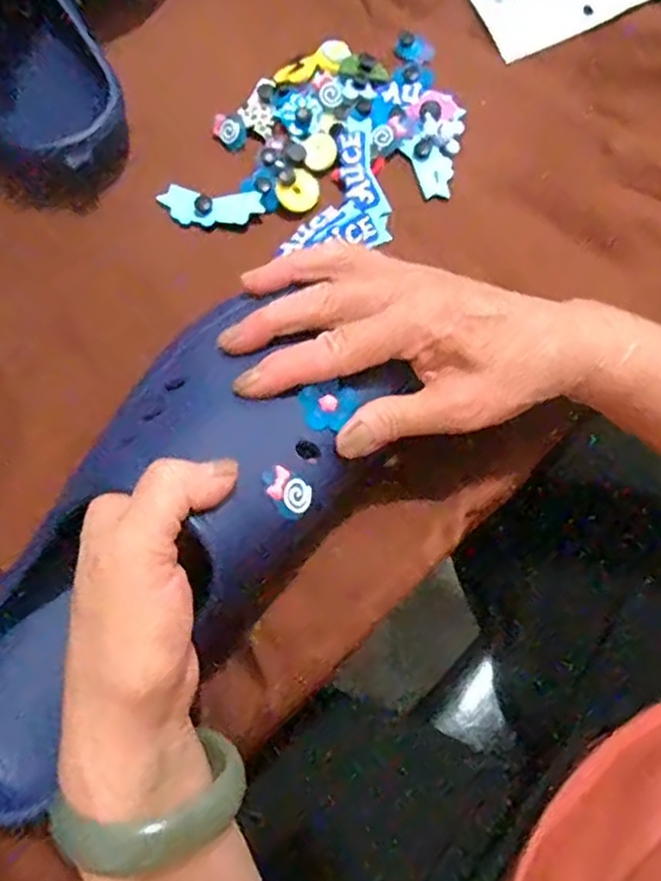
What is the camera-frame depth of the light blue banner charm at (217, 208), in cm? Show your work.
Edge pixels: (156, 201), (266, 209)
Physical size across the view ≈ 6.4 cm
Size in the image = sqrt((266 - 156)^2 + (209 - 201)^2) = 110 px
Focal length ≈ 690 px
Depth = focal length * physical size / size in the image = 690 * 6.4 / 110 = 40.1 cm
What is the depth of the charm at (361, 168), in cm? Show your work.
Edge pixels: (349, 115), (375, 219)
Physical size across the view ≈ 6.2 cm
Size in the image = sqrt((375 - 349)^2 + (219 - 115)^2) = 107 px
Depth = focal length * physical size / size in the image = 690 * 6.2 / 107 = 40.0 cm
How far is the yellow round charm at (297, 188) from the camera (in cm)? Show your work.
Edge pixels: (298, 167), (298, 215)
Physical size across the view ≈ 2.7 cm
Size in the image = 215 - 167 = 48 px
Depth = focal length * physical size / size in the image = 690 * 2.7 / 48 = 38.8 cm
